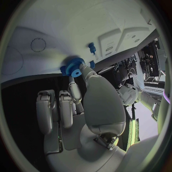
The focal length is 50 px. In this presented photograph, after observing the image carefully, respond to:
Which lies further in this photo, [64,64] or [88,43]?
[64,64]

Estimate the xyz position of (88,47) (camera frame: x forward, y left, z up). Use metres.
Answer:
(0.101, -0.010, 0.074)

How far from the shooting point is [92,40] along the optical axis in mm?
82

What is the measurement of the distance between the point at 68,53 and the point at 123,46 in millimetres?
181

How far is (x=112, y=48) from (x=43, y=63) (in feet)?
0.628

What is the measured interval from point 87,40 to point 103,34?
0.034 metres

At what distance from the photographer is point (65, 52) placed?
8.4cm

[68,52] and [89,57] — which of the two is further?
[89,57]

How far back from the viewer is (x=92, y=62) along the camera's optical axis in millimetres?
194

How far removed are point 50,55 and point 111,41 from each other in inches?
5.27

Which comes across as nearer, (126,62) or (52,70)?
(52,70)

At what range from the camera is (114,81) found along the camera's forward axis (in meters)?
2.145

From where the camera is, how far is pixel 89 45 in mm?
94

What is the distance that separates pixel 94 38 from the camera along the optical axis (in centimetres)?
7.8

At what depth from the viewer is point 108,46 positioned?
106 millimetres

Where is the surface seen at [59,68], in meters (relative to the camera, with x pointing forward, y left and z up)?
(0.139, 0.078, 0.044)

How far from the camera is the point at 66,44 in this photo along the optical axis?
68 millimetres
